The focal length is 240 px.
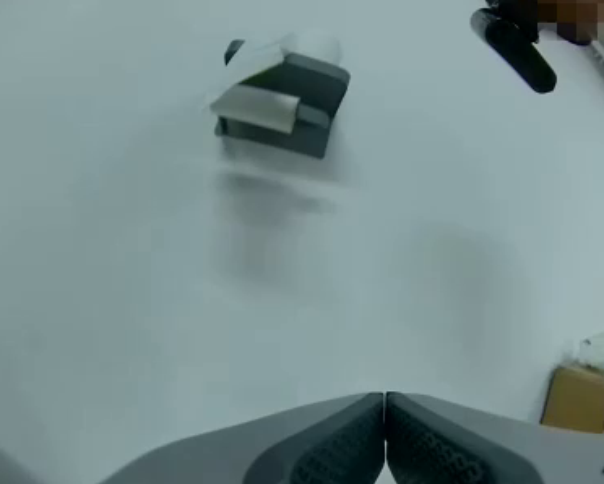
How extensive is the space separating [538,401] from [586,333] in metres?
0.326

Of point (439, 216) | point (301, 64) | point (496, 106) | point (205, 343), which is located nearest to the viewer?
point (301, 64)

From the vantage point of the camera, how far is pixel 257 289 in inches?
14.90

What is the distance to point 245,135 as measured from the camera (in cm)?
40.0

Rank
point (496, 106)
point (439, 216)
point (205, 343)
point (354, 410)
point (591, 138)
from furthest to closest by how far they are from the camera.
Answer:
1. point (591, 138)
2. point (496, 106)
3. point (439, 216)
4. point (205, 343)
5. point (354, 410)

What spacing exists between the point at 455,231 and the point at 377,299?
20.8 centimetres

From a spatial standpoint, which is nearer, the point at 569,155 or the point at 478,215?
the point at 478,215

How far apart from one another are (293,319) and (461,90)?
60.8 centimetres

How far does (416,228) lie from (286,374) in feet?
1.094

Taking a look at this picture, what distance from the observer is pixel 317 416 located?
8.0 centimetres

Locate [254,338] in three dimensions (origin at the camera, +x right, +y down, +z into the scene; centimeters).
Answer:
(-7.8, 14.4, 36.9)

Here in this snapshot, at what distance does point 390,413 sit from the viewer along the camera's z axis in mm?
84

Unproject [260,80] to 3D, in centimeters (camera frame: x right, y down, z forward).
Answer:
(-6.7, -21.9, 32.5)

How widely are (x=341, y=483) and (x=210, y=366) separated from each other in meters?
0.349

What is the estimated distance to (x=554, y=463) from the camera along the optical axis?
24 mm

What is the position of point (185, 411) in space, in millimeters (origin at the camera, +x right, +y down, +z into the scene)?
(-203, 257, 346)

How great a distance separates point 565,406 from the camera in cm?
31.4

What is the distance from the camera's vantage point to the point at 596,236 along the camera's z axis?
1.465ft

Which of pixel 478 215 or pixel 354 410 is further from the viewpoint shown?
pixel 478 215

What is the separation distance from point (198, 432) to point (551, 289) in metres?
0.851

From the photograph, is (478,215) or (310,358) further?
(478,215)

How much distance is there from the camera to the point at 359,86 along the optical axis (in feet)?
1.401

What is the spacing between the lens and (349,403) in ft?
0.290
